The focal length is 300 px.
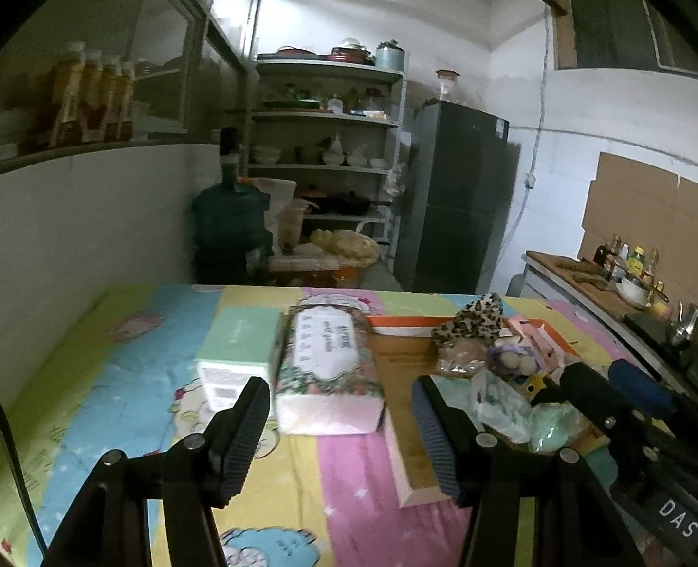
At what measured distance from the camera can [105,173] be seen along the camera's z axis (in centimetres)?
38.5

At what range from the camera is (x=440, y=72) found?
5.832 feet

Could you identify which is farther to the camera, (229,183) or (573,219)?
(573,219)

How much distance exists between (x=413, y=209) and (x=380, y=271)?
0.91 m

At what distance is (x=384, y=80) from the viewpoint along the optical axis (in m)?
1.78

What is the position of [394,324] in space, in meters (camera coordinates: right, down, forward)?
(0.056, 0.051, 0.367)

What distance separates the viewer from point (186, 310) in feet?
1.28

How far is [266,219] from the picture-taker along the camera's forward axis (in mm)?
1297

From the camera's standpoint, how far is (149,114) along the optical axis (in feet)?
2.10

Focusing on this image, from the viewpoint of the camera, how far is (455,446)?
0.07m

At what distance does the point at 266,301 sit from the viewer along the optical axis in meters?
0.44

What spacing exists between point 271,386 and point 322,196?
73.86 inches

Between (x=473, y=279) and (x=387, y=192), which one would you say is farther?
(x=473, y=279)

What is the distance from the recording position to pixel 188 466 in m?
0.06

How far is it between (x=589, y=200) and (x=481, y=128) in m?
0.82

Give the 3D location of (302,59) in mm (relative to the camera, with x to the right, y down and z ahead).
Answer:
(-285, -1443, 1499)

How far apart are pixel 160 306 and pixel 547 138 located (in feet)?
7.24

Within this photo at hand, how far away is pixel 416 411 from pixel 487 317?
246 millimetres

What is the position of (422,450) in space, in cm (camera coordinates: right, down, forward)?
(6.4, 14.2, 22.2)

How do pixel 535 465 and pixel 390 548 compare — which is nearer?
pixel 535 465

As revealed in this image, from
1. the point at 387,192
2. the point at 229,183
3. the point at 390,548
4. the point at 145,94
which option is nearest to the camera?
the point at 390,548

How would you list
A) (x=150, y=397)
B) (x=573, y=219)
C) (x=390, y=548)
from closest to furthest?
(x=390, y=548) → (x=150, y=397) → (x=573, y=219)

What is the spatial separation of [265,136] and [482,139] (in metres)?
1.47
